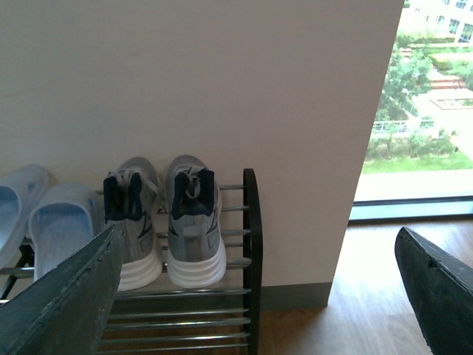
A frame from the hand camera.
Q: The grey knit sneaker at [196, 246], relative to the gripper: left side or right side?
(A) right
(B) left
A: B
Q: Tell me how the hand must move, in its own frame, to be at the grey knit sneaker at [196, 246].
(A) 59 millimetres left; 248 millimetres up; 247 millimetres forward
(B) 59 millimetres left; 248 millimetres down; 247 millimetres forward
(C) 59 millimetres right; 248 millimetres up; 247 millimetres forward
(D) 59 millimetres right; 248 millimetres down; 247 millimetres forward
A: B
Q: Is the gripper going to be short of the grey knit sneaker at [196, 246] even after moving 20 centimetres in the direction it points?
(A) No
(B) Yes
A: B
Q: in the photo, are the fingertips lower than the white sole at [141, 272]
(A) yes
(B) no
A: B
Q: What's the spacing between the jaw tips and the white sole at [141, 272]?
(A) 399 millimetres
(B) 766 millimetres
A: A
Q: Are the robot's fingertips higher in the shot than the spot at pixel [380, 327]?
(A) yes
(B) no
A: A
